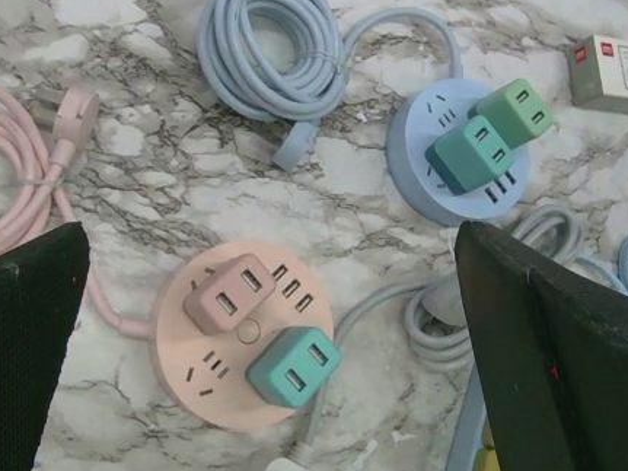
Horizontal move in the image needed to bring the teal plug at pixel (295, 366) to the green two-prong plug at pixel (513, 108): right.
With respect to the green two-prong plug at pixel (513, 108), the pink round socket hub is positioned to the left in the frame.
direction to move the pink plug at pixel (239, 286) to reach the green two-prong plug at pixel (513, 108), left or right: right
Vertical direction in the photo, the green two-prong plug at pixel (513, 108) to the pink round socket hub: down.
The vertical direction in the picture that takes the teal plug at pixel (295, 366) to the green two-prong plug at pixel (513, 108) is up.
